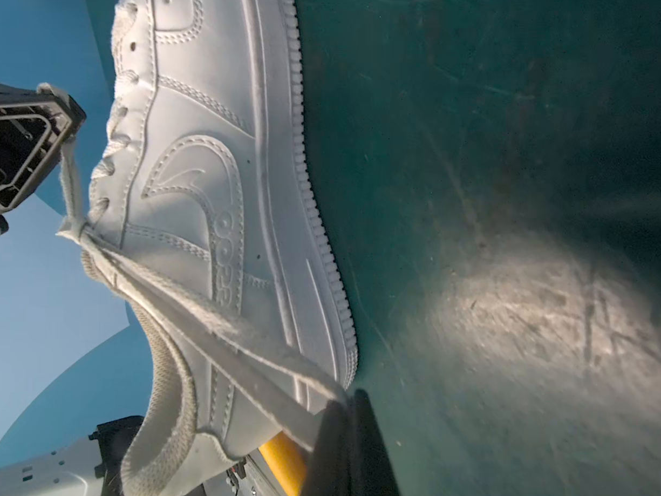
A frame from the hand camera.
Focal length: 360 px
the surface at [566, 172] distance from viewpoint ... 3.8 inches
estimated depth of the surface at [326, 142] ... 7.0 inches
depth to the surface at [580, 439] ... 4.7 inches
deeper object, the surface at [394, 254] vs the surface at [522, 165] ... The surface at [394, 254]
